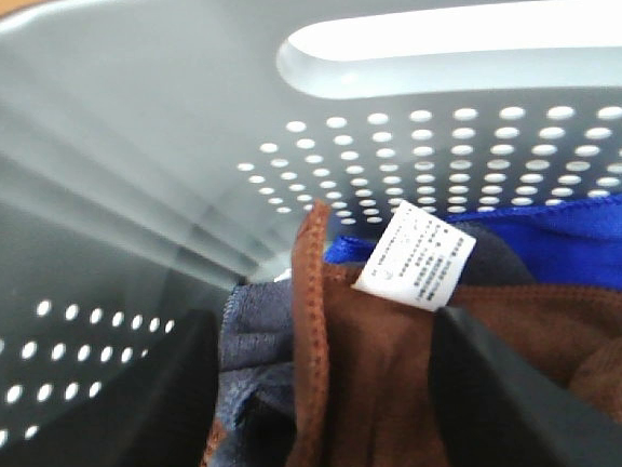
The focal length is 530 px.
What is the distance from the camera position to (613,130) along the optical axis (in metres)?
0.123

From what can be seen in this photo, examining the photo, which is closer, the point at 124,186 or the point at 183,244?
the point at 124,186

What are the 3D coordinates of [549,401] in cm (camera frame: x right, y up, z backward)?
(3.6, -2.5, -8.1)

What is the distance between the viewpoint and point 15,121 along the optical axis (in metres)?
0.109

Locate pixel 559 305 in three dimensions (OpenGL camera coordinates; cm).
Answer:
(7.2, -2.1, -15.6)

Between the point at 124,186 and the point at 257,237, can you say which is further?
the point at 257,237

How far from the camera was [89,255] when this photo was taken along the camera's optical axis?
0.148m

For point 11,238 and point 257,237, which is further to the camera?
point 257,237

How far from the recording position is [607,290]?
15.4 centimetres

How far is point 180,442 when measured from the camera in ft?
0.322

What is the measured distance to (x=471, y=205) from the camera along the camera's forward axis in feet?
0.584

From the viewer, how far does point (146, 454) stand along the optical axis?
8.0 centimetres

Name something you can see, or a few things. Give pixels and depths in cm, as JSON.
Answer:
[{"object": "grey perforated basket", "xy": [142, 135], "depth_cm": 13.0}, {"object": "brown towel", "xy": [378, 383], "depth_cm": 14.5}]

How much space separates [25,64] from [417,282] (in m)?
0.118

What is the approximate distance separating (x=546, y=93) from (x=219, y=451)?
13.1cm

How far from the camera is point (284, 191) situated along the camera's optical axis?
0.178 m

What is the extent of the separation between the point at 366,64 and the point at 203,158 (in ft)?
0.183
